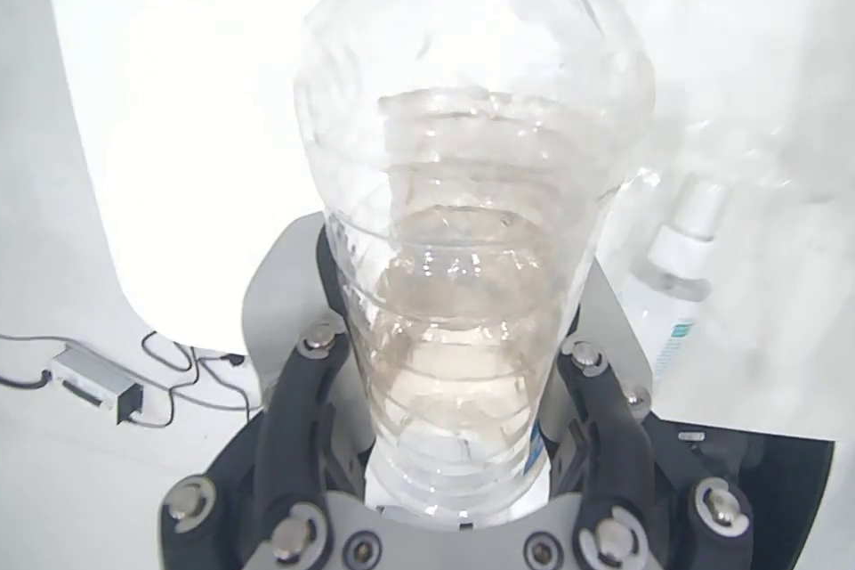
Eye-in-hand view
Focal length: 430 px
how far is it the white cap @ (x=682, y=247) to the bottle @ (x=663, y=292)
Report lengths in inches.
Estimated: 0.9 inches.

